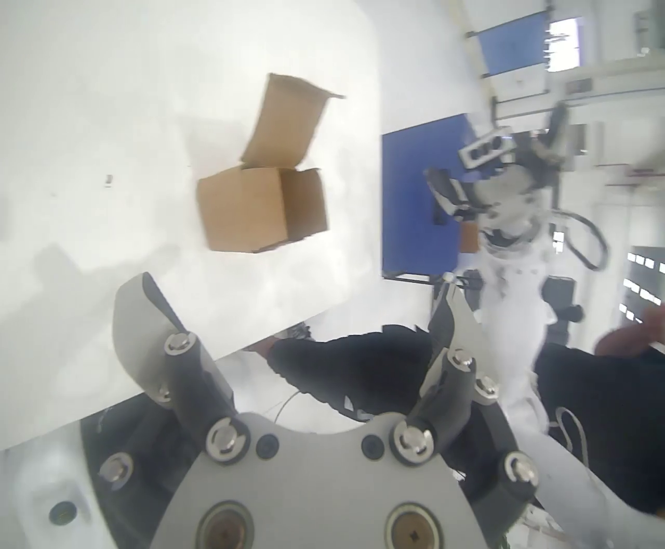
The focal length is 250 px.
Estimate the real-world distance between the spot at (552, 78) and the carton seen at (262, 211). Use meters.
Roughly 6.838 m.

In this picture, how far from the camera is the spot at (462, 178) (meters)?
Somewhere near 0.609 m.

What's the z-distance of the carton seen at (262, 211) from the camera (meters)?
Estimated at 0.240 m.

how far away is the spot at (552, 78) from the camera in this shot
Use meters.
Maybe 4.139 m.

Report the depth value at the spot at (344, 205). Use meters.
0.488 m, roughly.

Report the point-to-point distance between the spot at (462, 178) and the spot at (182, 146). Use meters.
It's about 0.617 m.

